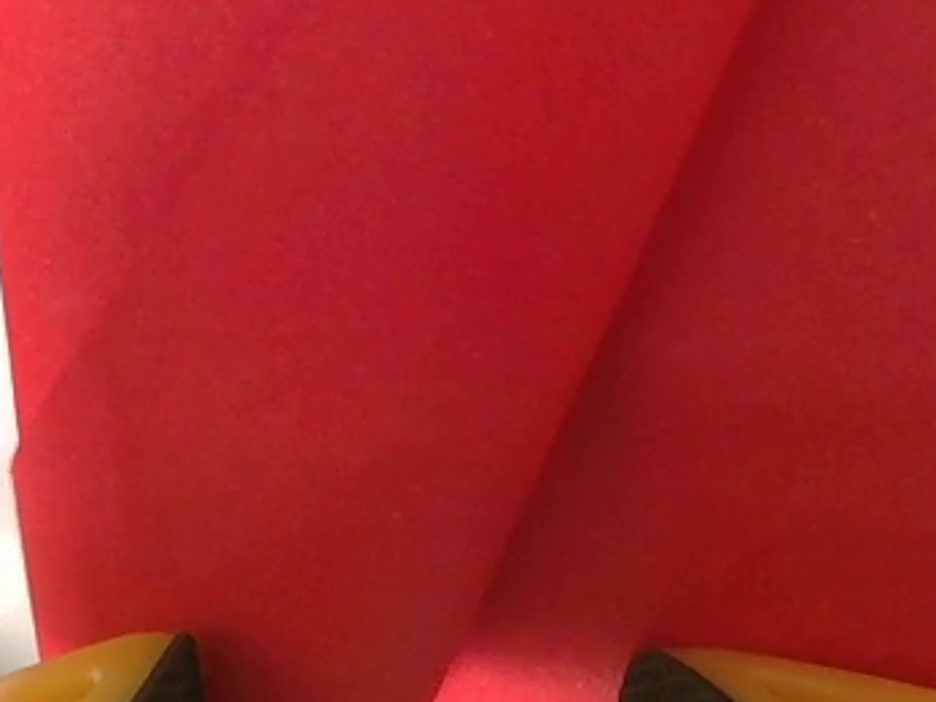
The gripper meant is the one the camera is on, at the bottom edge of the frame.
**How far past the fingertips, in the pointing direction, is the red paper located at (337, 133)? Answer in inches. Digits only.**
0.4

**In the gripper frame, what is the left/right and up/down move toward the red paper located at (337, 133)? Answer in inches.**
0.3 to the left, then 1.9 up

